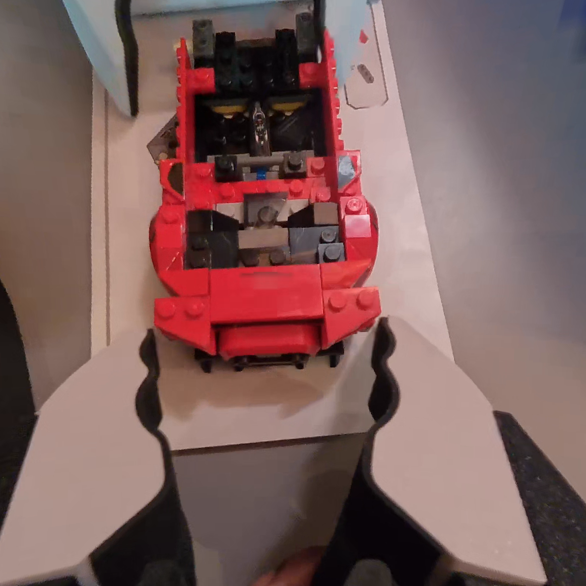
The 3D distance between the point at 361,566 and the point at 368,106 comes to 18 centimetres.
Of the point at 278,156 and the point at 368,106, the one in front from the camera's view is the point at 278,156.
The range from the camera to the point at 537,266 is 16 centimetres.
The Euclidean distance from the point at 579,87 to the point at 256,243 measures 16 centimetres.
Between the point at 361,566 and the point at 236,100, the object deeper in the scene is the point at 236,100.
Relative to the camera, the point at 256,243 sits at a depth of 13 centimetres.
The vector from the point at 236,100 to the point at 278,156 has a length of 3 centimetres.
